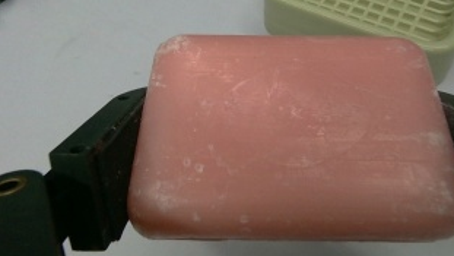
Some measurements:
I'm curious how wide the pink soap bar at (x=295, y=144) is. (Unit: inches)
1.9 inches
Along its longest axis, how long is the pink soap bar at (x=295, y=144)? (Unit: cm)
7.2 centimeters
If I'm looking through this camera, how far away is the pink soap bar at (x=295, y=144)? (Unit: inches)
2.8 inches
